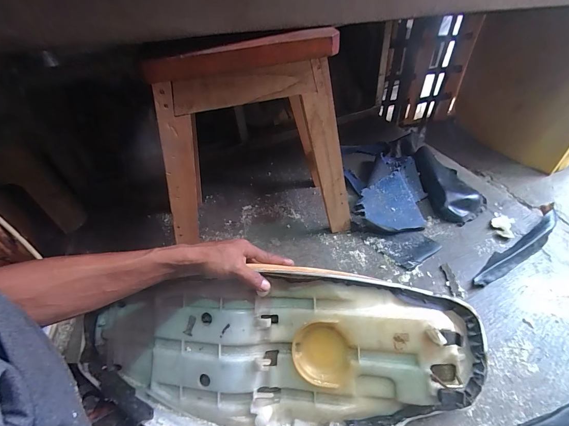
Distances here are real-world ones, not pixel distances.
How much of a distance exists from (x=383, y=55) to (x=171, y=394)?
1137mm

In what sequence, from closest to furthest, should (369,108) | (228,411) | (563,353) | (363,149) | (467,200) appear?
(228,411) < (563,353) < (467,200) < (363,149) < (369,108)

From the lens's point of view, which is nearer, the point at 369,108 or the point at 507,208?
the point at 507,208

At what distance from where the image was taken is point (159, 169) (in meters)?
1.010

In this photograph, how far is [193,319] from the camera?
477mm

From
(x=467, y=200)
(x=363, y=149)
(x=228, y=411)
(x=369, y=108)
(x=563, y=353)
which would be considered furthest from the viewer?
(x=369, y=108)

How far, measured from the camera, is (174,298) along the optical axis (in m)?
0.500

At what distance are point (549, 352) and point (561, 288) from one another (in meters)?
0.158

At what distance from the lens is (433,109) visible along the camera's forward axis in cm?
133.0

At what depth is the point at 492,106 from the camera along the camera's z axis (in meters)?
1.072

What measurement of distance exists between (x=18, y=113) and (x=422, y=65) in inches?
53.75

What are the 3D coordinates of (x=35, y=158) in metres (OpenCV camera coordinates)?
(-0.752, -0.163, 0.873)

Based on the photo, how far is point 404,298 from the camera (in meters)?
0.464

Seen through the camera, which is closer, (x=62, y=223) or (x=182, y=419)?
(x=182, y=419)

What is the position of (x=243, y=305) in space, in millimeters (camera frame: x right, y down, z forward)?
(-68, 153, 471)

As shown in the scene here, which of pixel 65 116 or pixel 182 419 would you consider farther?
pixel 65 116

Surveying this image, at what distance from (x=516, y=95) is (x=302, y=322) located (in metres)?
1.116

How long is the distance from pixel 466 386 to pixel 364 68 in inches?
35.38

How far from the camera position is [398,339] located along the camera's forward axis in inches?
17.15

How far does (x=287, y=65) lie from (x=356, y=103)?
0.705m

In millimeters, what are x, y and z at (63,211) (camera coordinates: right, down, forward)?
(-620, -3, 810)

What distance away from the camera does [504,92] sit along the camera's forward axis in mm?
1025

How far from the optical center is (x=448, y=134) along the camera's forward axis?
1.252 m
